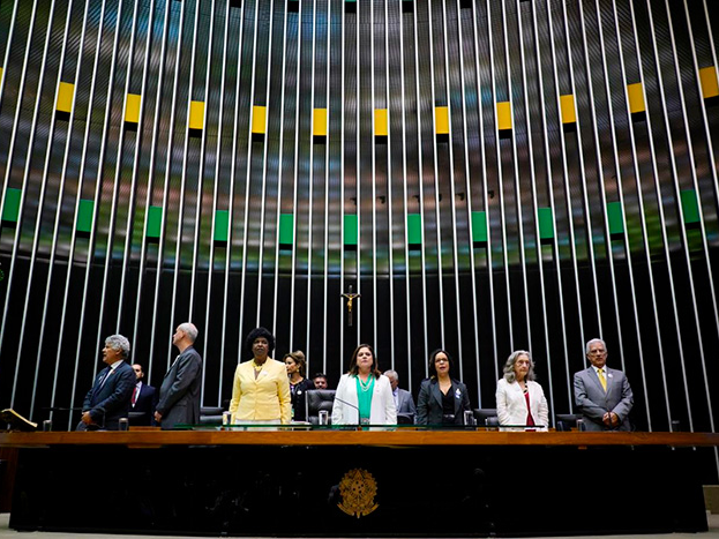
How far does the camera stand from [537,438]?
443cm

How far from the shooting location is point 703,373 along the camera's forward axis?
933 centimetres

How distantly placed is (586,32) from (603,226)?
313cm

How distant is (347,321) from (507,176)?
3.44 metres

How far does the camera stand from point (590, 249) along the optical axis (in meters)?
10.3

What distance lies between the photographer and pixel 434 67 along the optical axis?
37.6 ft

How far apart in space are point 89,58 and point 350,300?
18.1 feet

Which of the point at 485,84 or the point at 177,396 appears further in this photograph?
the point at 485,84

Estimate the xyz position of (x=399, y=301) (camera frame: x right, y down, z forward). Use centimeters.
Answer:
(63, 50, 1071)

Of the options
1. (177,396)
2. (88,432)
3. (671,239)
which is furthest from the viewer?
(671,239)

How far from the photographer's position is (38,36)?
10362mm

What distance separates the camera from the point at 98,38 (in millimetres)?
10692

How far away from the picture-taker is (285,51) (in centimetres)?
1143

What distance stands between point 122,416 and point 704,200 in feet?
27.7

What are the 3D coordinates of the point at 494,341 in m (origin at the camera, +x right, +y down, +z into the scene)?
(2.02, 1.07, 10.34)

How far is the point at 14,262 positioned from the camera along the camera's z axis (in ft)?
31.7

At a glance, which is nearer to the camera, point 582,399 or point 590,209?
point 582,399

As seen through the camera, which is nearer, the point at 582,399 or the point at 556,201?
the point at 582,399

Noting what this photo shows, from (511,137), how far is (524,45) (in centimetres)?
154

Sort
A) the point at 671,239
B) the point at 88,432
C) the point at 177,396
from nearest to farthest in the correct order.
1. the point at 88,432
2. the point at 177,396
3. the point at 671,239

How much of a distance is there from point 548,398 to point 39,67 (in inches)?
355

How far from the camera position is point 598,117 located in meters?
10.7

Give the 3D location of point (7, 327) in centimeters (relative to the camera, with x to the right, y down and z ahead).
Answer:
(-485, 80, 942)
